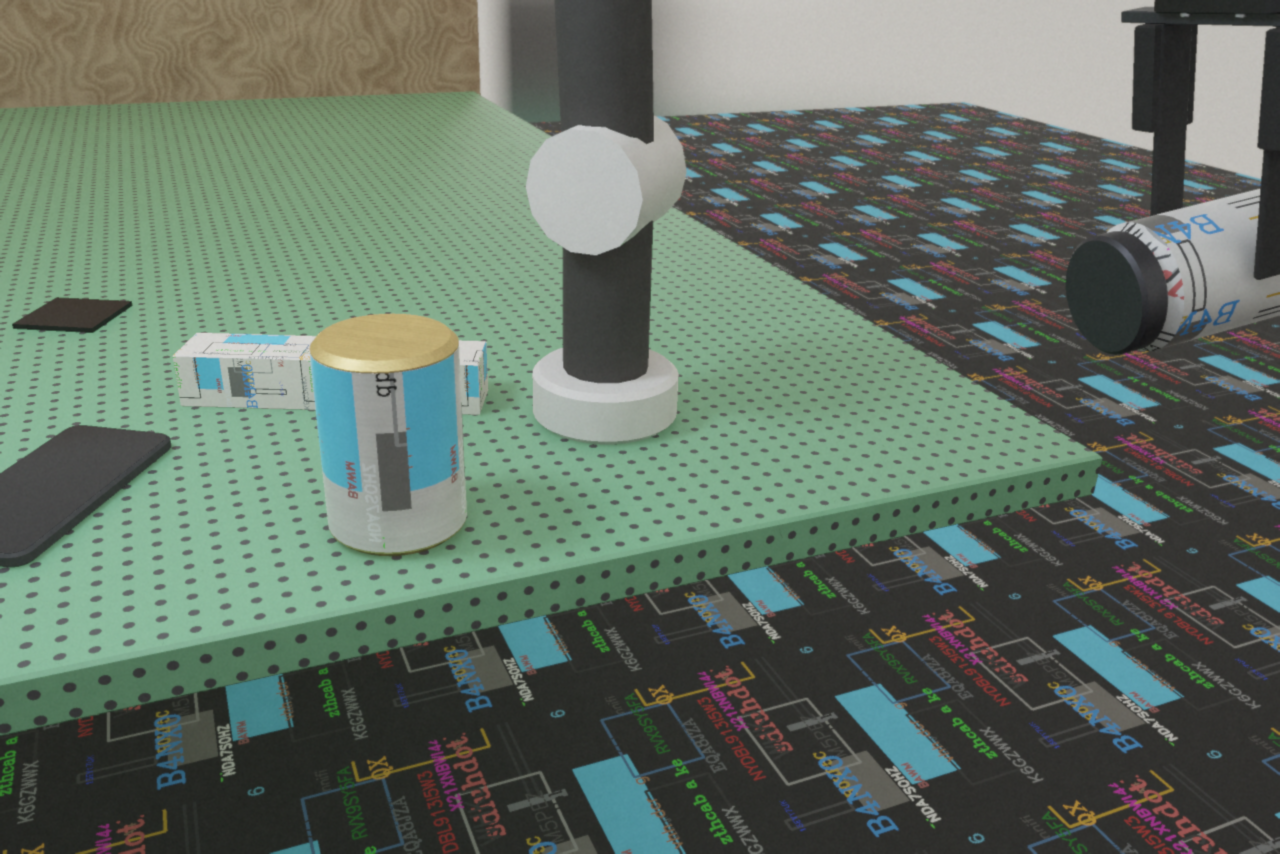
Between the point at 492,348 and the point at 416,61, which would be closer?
the point at 492,348

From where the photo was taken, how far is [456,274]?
1.00 meters

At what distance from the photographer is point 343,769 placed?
135.8 cm

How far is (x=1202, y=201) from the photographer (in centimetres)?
420.5

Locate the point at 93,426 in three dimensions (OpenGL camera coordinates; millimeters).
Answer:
(-339, 0, -680)

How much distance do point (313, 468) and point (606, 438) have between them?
178mm

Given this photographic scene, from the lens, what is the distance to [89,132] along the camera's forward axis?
4.974 feet

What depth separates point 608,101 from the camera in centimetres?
62.1

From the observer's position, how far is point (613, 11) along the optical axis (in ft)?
1.98

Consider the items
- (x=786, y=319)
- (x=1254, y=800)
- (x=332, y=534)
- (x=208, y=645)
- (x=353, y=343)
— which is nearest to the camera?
(x=208, y=645)

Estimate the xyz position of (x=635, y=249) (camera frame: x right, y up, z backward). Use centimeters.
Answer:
(-0.3, 10.8, -66.4)

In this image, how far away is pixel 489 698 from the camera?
1485 mm

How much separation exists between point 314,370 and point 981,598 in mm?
1418

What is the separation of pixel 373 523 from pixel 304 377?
0.20 m

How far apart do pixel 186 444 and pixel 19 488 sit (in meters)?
0.10

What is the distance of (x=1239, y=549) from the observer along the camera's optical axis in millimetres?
1893

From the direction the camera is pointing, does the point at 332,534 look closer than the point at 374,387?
No
